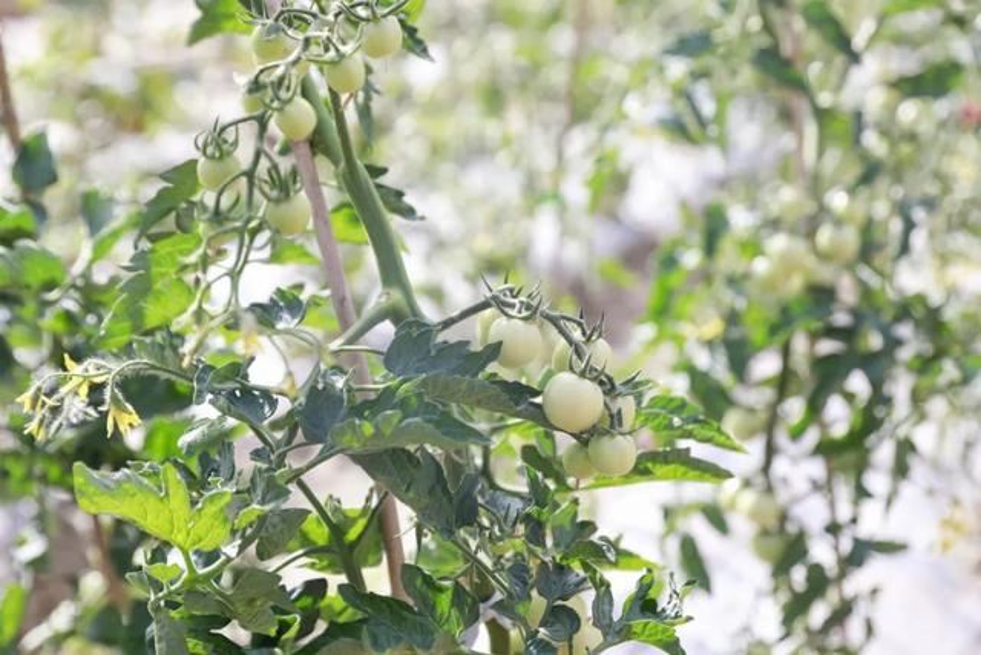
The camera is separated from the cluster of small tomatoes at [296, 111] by 34 inches.
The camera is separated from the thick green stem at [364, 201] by 35 inches.
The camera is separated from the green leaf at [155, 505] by 31 inches.
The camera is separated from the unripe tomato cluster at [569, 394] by 32 inches.
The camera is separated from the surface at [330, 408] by 32 inches.
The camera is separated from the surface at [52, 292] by 44 inches.
